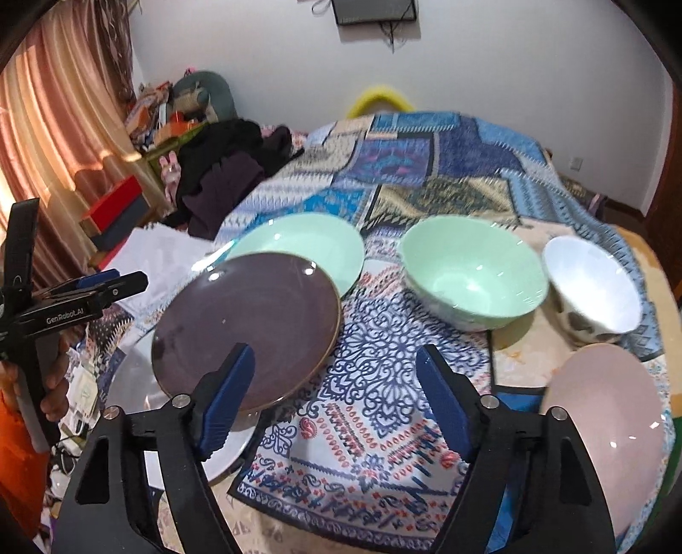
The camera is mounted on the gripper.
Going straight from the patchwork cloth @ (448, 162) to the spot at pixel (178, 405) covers 22.9 inches.
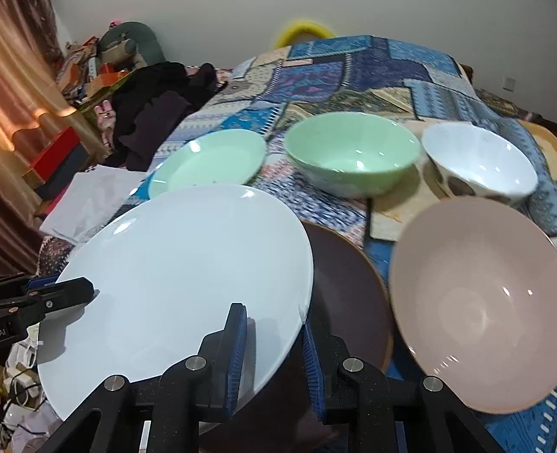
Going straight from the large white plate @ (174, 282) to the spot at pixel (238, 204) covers 2.5 inches.
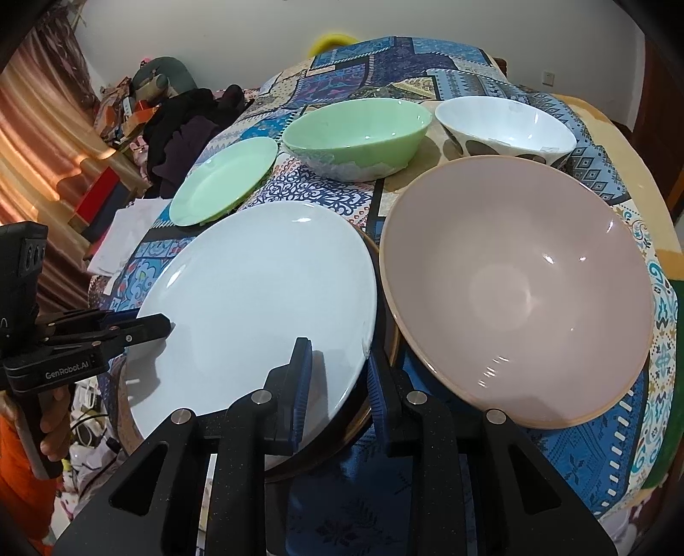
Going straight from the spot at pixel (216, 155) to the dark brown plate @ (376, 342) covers 16.2 inches.
